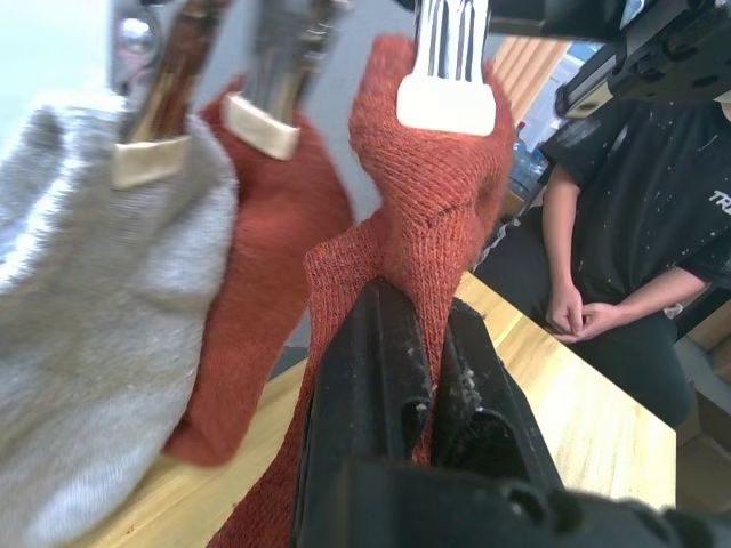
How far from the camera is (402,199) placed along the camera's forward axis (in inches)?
3.11

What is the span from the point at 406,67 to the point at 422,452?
68 millimetres

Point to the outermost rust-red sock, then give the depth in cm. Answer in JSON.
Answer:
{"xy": [427, 194], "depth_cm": 7.7}

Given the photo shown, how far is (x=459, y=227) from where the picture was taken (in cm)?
7.7

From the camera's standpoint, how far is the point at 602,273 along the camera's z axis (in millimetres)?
899

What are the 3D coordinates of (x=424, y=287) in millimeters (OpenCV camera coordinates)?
(11, 2, 74)

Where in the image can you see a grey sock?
(93, 331)

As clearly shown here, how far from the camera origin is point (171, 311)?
5.60 inches

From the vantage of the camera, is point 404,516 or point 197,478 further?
point 197,478

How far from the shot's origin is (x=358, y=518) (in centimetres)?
4.6

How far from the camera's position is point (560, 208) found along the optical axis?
0.910 metres

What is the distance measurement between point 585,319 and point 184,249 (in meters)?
0.913

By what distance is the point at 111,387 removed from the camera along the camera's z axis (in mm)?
149

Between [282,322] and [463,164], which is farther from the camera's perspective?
[282,322]

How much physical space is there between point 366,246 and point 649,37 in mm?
95

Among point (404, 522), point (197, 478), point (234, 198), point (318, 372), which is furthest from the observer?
point (197, 478)

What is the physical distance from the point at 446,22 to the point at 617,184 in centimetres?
95.1

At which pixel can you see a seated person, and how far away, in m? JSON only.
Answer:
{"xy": [640, 218], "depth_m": 0.881}

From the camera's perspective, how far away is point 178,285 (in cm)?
13.5

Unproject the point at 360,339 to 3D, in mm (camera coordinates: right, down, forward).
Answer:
(0, 10, 68)
